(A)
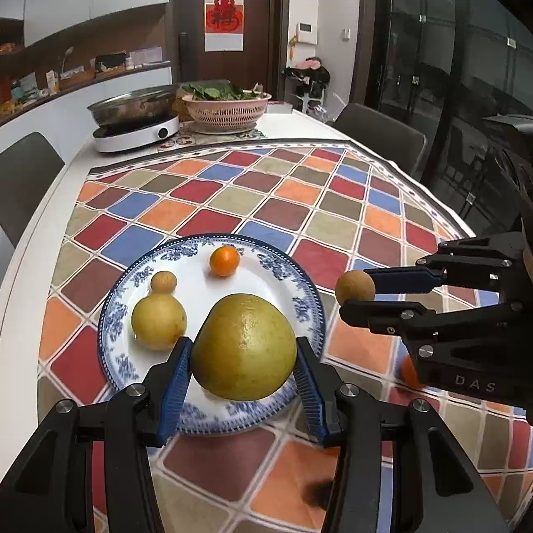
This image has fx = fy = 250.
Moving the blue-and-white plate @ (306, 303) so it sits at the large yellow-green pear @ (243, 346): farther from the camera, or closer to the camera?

closer

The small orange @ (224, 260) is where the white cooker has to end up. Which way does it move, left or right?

right

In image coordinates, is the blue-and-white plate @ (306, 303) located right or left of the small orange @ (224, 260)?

right

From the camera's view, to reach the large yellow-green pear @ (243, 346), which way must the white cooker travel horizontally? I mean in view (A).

right

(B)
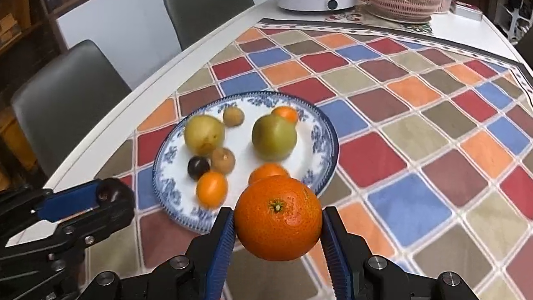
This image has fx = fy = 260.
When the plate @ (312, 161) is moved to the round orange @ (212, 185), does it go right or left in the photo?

left

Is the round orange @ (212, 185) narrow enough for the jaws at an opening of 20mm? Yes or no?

no

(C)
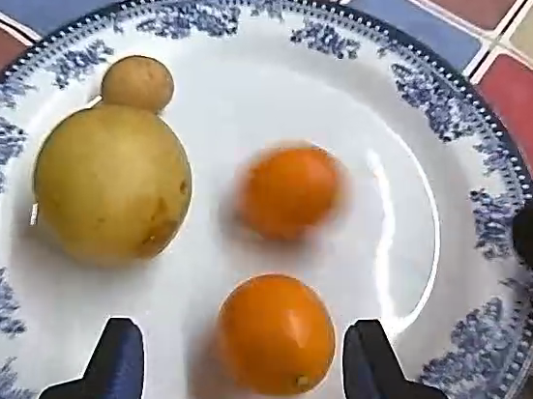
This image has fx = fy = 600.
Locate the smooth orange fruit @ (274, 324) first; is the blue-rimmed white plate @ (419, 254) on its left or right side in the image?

right

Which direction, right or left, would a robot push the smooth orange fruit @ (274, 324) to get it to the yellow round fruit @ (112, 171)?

left

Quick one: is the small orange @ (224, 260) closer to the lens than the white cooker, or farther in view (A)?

closer

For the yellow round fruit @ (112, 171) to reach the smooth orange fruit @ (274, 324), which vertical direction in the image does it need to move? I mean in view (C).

down

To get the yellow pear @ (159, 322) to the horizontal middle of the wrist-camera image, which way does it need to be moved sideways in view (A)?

right

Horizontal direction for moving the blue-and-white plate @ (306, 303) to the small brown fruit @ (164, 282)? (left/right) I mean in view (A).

left

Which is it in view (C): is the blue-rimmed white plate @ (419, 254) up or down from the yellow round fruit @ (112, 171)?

down

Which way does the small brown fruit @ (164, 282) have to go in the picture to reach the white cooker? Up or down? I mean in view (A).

up

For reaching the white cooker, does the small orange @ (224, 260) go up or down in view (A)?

up

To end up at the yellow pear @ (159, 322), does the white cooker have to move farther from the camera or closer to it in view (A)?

closer

